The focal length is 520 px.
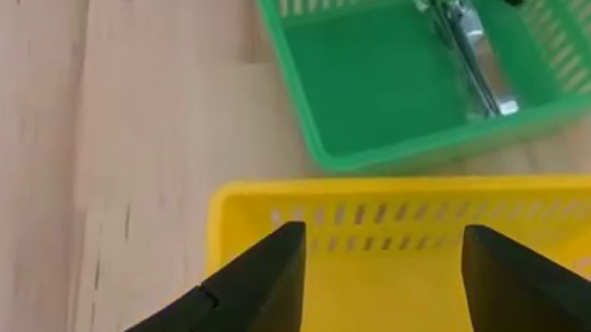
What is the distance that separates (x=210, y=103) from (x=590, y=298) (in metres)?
0.190

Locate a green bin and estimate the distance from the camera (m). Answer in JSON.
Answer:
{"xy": [366, 102], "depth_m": 0.237}

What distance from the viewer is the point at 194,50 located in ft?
0.807

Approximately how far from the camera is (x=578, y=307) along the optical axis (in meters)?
0.066

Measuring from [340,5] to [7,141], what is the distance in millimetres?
156

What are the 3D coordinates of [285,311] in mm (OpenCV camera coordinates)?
(-1, 23, 85)

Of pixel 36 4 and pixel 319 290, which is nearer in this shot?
pixel 319 290

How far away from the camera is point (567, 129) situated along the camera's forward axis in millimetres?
238

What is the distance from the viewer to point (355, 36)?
0.823ft

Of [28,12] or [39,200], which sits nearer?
[39,200]

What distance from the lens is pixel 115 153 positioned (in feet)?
0.735

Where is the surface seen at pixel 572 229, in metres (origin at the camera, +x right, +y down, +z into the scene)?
(0.105, 0.024, 0.189)

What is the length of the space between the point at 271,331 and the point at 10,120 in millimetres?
196

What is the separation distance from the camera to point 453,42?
9.70 inches

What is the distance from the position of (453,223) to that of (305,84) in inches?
3.76

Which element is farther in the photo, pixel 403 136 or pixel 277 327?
pixel 403 136

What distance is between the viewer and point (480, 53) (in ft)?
0.795

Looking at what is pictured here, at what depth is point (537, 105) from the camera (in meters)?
0.239
